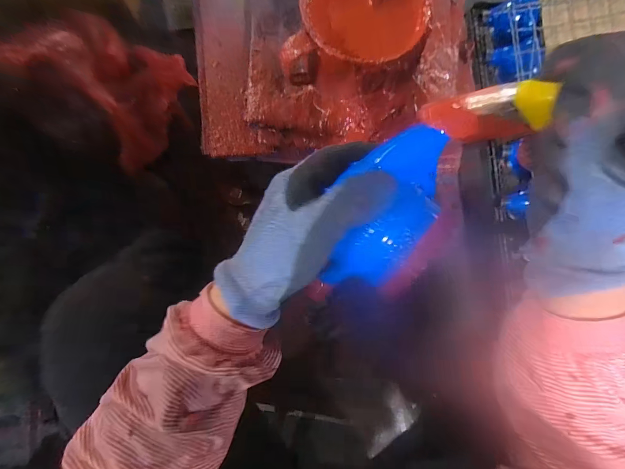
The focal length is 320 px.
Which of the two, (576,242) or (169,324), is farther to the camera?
(169,324)

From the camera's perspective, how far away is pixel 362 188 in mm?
188

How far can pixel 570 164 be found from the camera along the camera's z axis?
14.7cm

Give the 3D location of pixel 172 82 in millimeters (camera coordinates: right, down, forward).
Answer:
(-237, -257, 545)

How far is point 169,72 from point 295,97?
268mm

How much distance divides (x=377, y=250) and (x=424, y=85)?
10.83 inches

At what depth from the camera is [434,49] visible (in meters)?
0.43

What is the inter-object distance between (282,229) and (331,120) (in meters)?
0.26

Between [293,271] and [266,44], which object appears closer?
[293,271]

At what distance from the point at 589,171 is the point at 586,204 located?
18 mm

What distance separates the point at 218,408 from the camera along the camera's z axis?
0.22 m

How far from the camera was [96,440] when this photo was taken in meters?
0.21

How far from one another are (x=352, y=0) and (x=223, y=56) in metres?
0.19

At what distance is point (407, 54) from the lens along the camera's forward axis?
337mm

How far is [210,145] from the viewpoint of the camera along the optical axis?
16.99 inches

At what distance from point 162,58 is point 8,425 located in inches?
27.45

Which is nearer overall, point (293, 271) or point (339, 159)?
point (293, 271)

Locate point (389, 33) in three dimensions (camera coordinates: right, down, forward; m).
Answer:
(0.081, -0.211, 0.341)

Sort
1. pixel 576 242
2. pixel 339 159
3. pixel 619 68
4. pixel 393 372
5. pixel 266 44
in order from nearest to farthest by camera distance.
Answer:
pixel 619 68, pixel 576 242, pixel 339 159, pixel 266 44, pixel 393 372

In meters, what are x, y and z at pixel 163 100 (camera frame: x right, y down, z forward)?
(-0.247, -0.221, 0.534)

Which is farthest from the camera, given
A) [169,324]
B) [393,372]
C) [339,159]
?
[393,372]

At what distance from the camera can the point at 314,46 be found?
0.34 m

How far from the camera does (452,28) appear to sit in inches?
17.18
